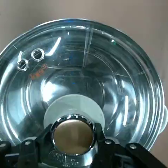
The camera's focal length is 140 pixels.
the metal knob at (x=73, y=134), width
1.5 in.
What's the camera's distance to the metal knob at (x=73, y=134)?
5.1 in.
